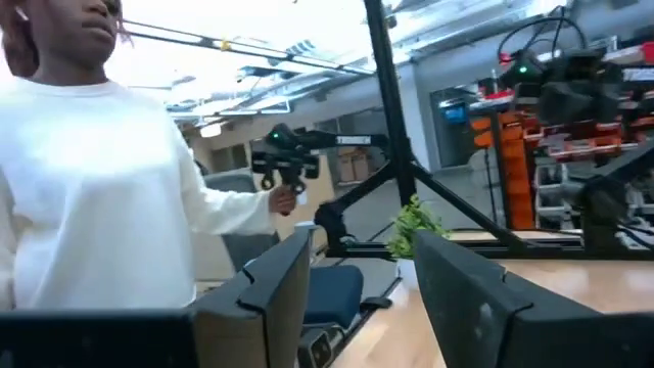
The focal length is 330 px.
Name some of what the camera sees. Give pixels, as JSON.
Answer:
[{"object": "person", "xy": [93, 184]}]

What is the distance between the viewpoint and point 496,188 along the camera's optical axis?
8.650 feet

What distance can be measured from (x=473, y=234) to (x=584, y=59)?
45.4cm

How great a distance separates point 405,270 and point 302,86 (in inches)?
195.35

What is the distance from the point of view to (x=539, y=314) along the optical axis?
56 millimetres

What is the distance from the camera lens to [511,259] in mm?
691

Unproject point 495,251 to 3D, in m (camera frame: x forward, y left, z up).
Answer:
(0.714, -0.362, -0.142)

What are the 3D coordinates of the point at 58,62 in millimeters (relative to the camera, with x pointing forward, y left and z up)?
(607, 501, 230)

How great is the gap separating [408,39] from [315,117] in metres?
1.78

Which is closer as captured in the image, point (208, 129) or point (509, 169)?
point (509, 169)

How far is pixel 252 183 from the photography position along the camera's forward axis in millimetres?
1735

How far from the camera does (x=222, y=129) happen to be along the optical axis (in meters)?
5.21

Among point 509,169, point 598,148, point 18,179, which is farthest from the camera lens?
point 509,169

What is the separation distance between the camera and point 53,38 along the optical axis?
0.59m

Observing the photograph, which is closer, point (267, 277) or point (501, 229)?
point (267, 277)

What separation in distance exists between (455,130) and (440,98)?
515 millimetres

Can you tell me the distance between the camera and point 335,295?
1.35 metres

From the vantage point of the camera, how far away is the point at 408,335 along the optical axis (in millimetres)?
506
